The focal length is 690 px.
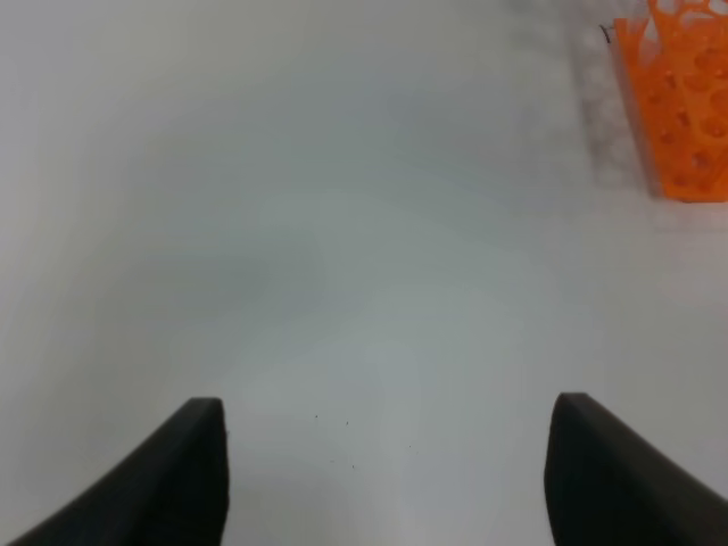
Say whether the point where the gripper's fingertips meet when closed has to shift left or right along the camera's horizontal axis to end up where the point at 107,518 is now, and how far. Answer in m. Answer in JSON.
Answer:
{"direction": "left", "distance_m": 0.035}

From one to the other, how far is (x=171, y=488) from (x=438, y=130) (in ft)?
1.34

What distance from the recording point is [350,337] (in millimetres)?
392

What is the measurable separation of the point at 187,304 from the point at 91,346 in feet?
0.18

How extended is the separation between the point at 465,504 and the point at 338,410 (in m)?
0.08

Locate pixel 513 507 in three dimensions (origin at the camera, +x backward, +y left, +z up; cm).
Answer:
(-34.8, -7.2, -11.5)

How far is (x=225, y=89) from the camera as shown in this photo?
1.595 ft

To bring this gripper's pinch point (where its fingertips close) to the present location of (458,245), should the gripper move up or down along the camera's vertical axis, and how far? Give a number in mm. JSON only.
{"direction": "up", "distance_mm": 50}

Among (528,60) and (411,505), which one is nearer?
(411,505)

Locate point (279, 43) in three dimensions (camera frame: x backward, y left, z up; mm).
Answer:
(-511, 67, 172)

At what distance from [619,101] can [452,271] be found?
0.627 feet

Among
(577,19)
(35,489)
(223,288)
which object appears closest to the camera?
(35,489)

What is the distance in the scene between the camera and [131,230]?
42.4 cm

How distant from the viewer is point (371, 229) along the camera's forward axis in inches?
16.95

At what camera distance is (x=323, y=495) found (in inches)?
13.69

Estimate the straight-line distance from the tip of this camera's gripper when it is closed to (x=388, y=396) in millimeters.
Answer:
254

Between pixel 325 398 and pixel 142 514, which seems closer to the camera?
pixel 142 514

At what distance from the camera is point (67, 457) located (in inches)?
13.89

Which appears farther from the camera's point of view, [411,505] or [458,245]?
[458,245]

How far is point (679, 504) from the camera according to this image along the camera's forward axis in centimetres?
8.6

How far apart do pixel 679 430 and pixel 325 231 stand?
0.752ft

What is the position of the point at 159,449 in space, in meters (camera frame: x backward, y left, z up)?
(-0.100, 0.030, -0.025)

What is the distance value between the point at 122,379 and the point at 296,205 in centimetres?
14.7

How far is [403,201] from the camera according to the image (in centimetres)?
44.2

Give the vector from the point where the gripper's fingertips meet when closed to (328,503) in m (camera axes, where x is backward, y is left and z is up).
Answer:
(-0.222, 0.025, -0.083)

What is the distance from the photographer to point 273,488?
349 mm

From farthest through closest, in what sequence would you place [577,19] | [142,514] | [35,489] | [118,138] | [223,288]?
[577,19]
[118,138]
[223,288]
[35,489]
[142,514]
